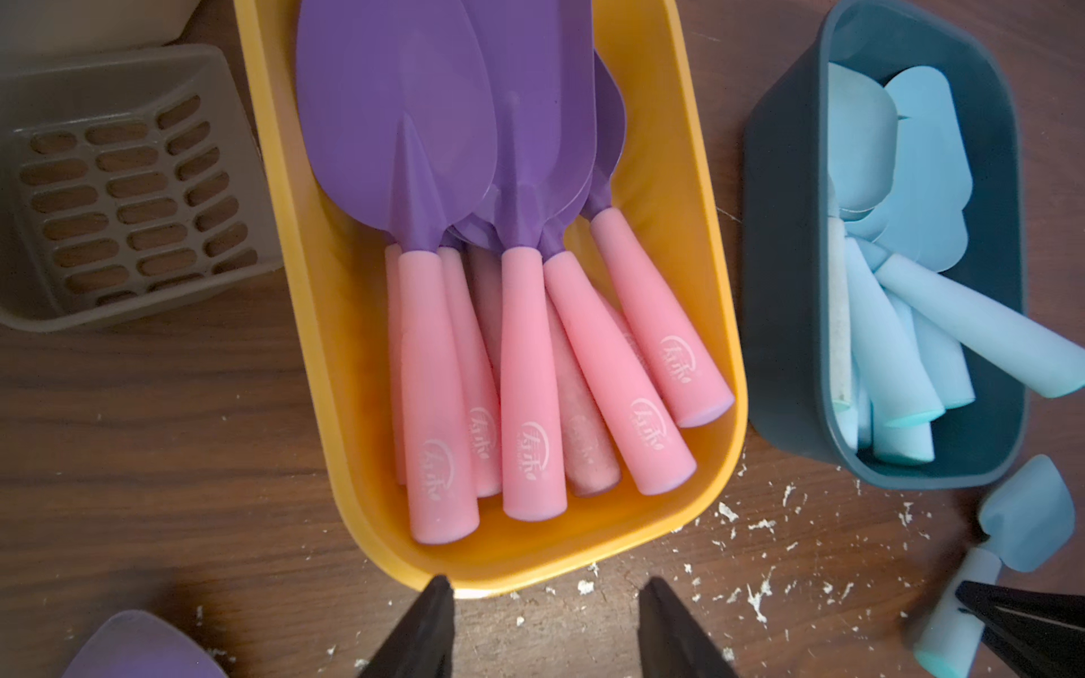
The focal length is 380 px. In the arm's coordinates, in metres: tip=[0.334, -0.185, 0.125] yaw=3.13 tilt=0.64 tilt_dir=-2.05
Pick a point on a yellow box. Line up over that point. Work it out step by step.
Yellow box: at (317, 329)
Where the gripper would land: (491, 498)
Offset right in the picture ≈ -0.062 m
Offset up in the picture ≈ 0.060 m
Picture right, in the arm's axes = (cos(yaw), sin(yaw)) = (cos(3.13), sin(3.13)) = (-1.000, 0.012)
Picture up, in the arm's axes = (-sin(yaw), cos(yaw)) = (-0.012, -1.000)
Move = offset right × picture right + offset up × picture up = -0.062 × (-1.000, 0.012) + 0.060 × (-0.012, -1.000) = (0.061, -0.061) m
Target = tip + move = (0.334, -0.185) + (0.061, -0.061) = (0.395, -0.246) m
Distance to move = √(0.061² + (-0.061)²) = 0.086 m
Already lined up (within 0.02 m)? 0.086 ≥ 0.02, so no
